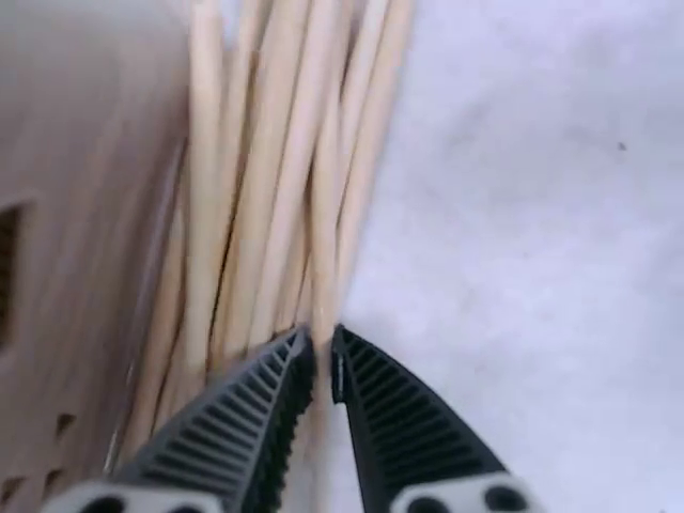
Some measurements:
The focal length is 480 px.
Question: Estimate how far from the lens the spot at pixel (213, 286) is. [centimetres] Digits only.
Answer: 11.2

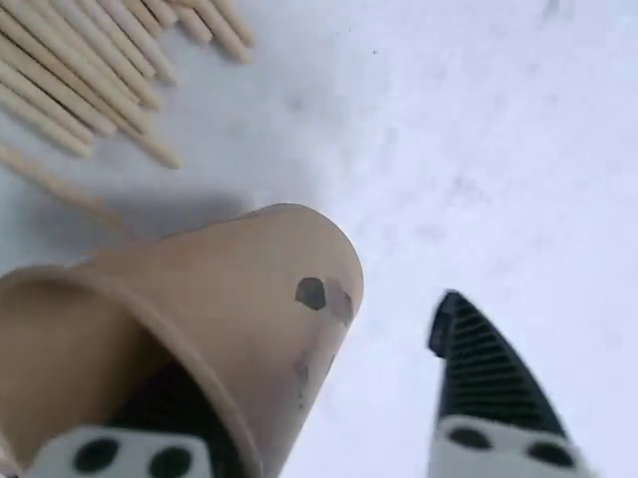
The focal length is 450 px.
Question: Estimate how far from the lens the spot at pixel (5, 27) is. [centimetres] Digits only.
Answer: 13.4

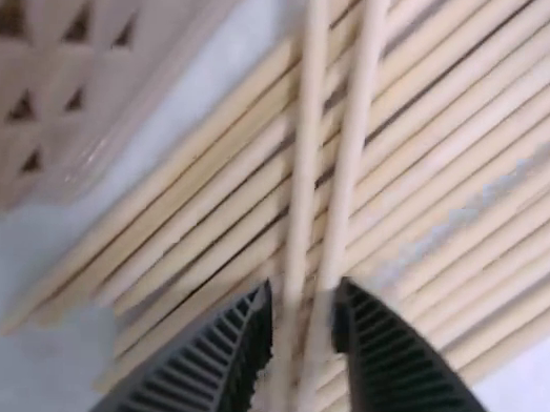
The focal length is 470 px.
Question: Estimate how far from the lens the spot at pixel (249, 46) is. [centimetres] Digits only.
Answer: 11.2

